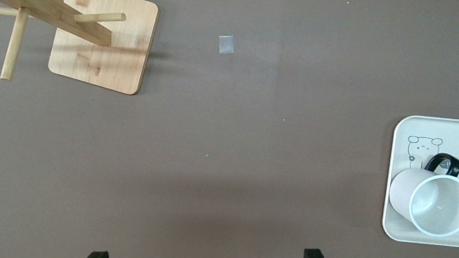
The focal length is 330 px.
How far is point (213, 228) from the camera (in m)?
0.59
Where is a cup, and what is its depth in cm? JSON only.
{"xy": [433, 201], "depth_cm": 55.5}
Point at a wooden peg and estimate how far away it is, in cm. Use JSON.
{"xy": [10, 60], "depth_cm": 33.0}
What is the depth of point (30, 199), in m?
0.59
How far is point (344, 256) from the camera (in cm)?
58.5
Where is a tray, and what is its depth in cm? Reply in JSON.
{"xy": [420, 137], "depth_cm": 56.6}
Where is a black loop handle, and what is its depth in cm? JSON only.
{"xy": [439, 158], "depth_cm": 53.6}
